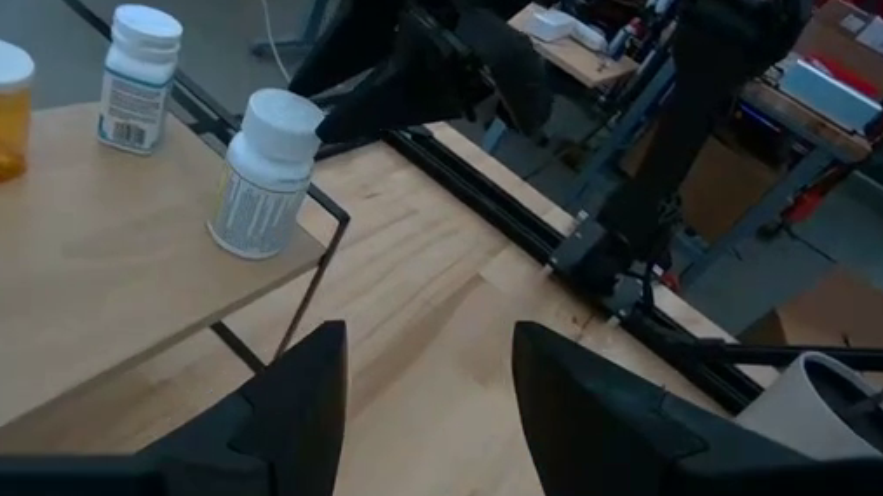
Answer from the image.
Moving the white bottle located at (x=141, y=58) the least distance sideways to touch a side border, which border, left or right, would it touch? left
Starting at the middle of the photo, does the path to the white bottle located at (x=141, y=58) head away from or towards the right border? away from
